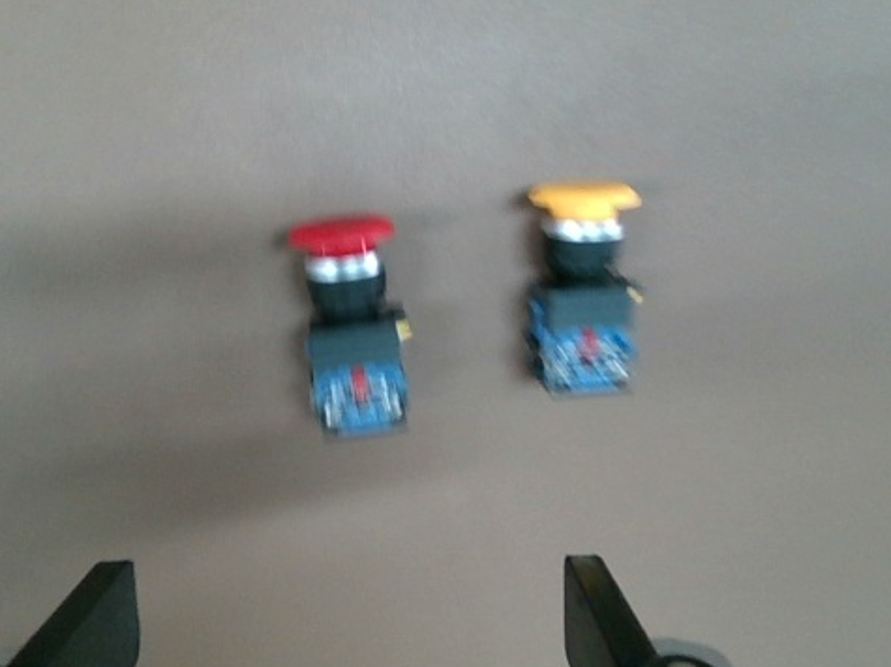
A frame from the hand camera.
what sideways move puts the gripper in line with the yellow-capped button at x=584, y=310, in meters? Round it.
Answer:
right by 0.08
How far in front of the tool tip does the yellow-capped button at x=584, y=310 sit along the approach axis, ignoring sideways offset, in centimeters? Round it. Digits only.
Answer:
11
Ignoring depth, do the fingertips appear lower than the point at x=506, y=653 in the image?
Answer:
no
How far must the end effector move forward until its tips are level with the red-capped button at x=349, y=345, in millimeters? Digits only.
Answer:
103
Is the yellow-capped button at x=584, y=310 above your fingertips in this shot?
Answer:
yes
